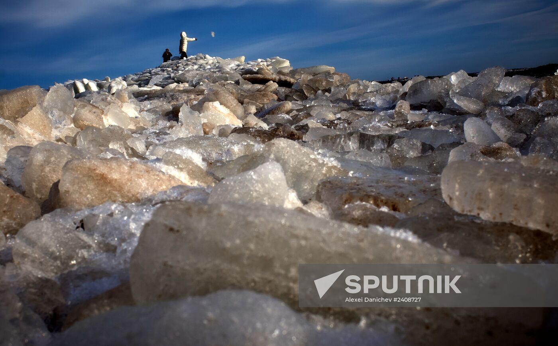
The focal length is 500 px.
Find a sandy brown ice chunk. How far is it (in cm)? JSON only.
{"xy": [46, 167], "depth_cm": 123.3}
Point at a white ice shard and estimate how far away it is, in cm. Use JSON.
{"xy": [256, 245], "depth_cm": 71.7}
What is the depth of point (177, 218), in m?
0.742
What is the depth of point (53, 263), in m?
0.897
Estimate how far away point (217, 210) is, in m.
0.739
